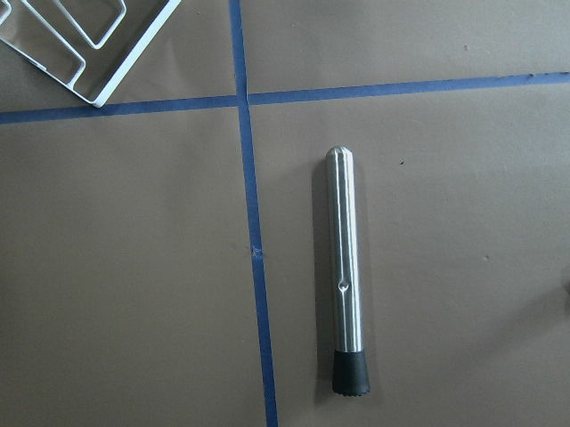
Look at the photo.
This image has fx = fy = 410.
Prompt: Is the surface at (251, 286) more than 50 cm from where the picture was taken? (yes/no)
Response: No

Prompt: What's the distance to the surface at (209, 79) from the camera position? Tell me briefly.
Response: Approximately 36.0 cm.

Prompt: From this vantage point, how far off is the surface at (150, 410)? Tell me briefly.
Response: It's about 35.3 cm away.

Prompt: The surface at (258, 241) is how far from the camera? Tell me briefly.
Response: Around 36.1 cm.

Prompt: Find the real distance, not the image one, between the surface at (18, 343) and the surface at (150, 410). Tell me briefly.
Response: That's roughly 12.4 cm.

